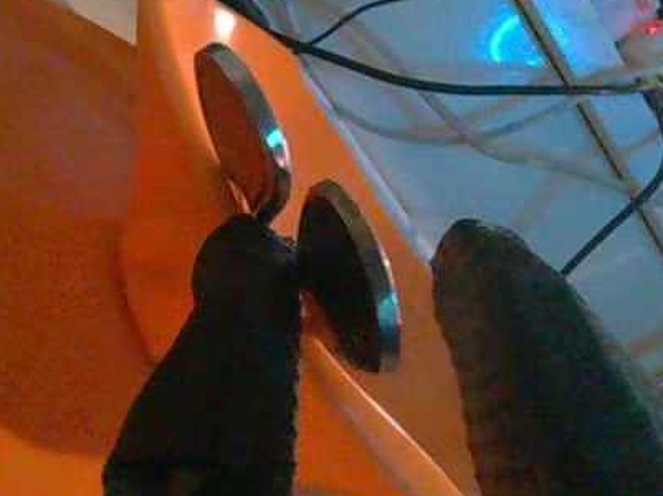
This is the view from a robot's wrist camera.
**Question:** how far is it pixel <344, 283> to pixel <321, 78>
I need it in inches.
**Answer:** 17.0

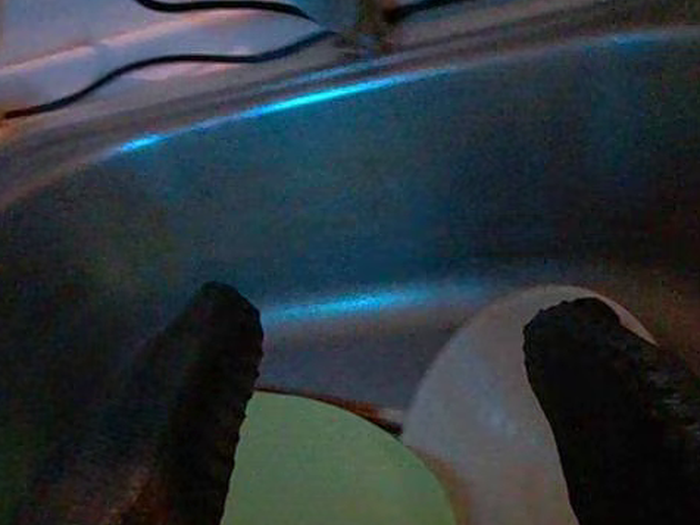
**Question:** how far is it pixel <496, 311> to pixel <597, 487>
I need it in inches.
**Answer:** 9.5

